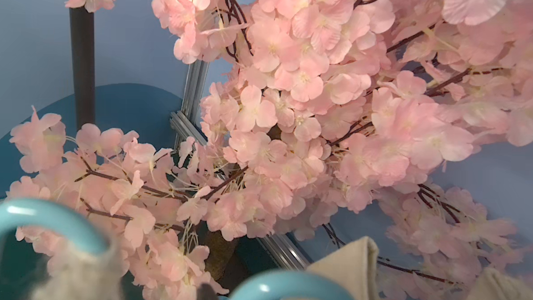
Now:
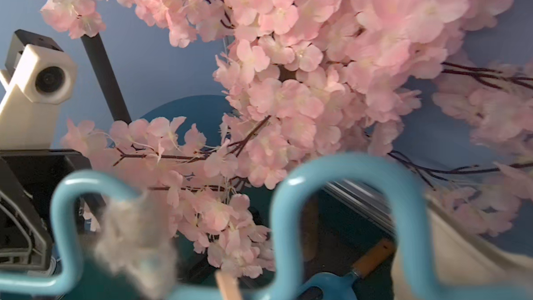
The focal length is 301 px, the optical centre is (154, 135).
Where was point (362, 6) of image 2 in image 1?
[378, 107]
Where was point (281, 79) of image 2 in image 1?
[271, 136]
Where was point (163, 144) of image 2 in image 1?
[142, 174]
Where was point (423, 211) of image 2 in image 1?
moved
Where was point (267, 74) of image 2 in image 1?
[263, 129]
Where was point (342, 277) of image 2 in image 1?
out of view
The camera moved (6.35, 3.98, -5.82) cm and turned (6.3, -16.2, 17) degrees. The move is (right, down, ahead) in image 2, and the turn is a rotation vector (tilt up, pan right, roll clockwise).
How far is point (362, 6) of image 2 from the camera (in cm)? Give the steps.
Match in image 1: (378, 107)
Lens distortion: small, but non-square pixels can throw off triangulation
Estimated depth ≈ 25.1 cm
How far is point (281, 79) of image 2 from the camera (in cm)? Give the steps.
Match in image 1: (271, 136)
Lens distortion: small
Corrected for the turn = (271, 136) rotated by (-6.3, 16.2, -17) degrees = (382, 118)
Parallax in x = 382 - 281 = 101 px
Pixels from centre = 382 - 154 = 228 px
Depth = (focal length * move right - pixels from centre * move ahead) / parallax = (301 * 6.35 - 228 * (-5.82)) / 101 = (1911.35 - (-1326.96)) / 101 = 3238.31 / 101 = 32.1 cm
